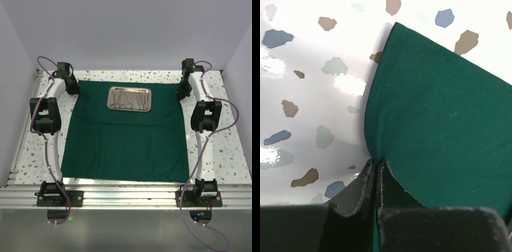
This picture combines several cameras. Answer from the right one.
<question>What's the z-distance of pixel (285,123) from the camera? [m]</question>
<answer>around 0.126 m</answer>
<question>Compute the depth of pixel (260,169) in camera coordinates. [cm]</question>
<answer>around 12.9 cm</answer>
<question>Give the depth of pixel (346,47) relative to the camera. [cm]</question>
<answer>around 12.6 cm</answer>
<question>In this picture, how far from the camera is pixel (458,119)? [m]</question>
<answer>around 0.162 m</answer>
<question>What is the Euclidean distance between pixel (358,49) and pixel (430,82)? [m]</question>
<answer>around 0.055 m</answer>
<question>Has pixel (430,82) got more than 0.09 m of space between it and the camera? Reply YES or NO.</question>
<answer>YES</answer>
